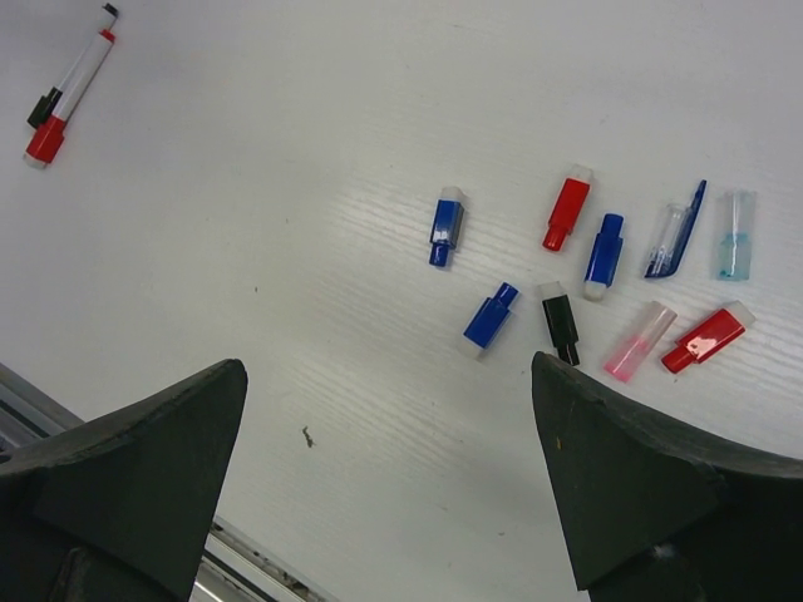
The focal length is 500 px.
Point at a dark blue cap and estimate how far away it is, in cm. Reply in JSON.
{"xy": [489, 319], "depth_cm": 24.1}
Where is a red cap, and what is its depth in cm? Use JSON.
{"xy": [45, 143], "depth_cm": 35.0}
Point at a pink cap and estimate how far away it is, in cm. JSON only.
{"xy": [656, 319], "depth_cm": 22.1}
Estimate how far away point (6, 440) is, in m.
0.34
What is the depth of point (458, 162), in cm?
26.2
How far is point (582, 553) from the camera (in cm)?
10.7
